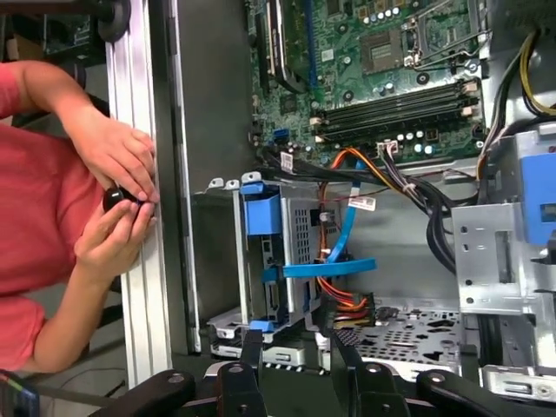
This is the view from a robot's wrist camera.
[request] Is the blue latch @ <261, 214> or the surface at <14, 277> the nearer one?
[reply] blue latch @ <261, 214>
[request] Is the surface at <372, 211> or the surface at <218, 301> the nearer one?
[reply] surface at <218, 301>
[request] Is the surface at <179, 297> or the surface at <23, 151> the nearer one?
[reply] surface at <179, 297>
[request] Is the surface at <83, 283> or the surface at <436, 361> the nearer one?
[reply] surface at <436, 361>
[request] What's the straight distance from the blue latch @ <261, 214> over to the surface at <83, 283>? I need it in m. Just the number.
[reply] 0.436
